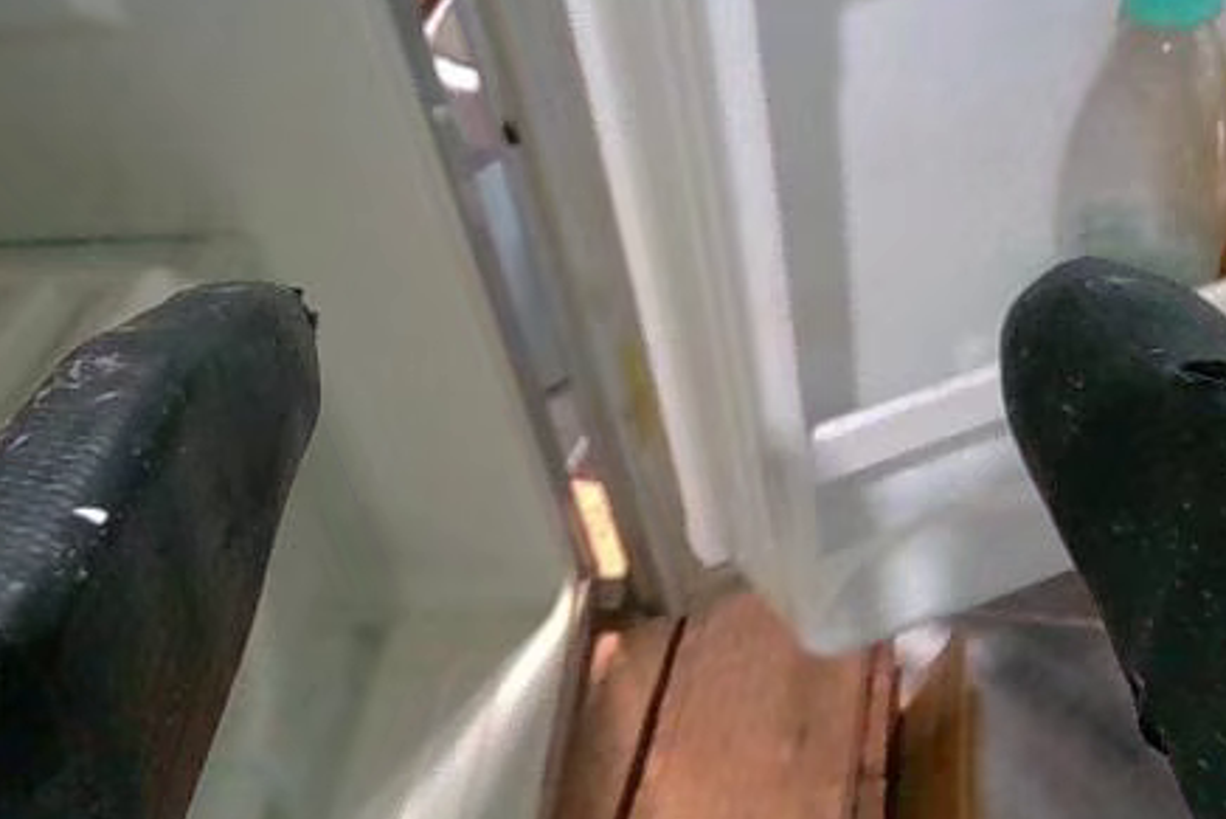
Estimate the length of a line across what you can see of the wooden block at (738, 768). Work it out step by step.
Actual span ≈ 9.2 cm
Endpoints: (648, 758), (852, 781)
Span in the image = sqrt((852 - 648)^2 + (781 - 758)^2) = 205 px
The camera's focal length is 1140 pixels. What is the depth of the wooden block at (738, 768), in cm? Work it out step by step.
Depth = focal length * actual span / span in the image = 1140 * 9.2 / 205 = 51.2 cm
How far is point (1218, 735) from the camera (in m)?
0.073
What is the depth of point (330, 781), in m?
0.462
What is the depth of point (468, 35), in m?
0.347
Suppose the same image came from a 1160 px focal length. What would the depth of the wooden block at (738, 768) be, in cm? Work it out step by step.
Depth = focal length * actual span / span in the image = 1160 * 9.2 / 205 = 52.1 cm
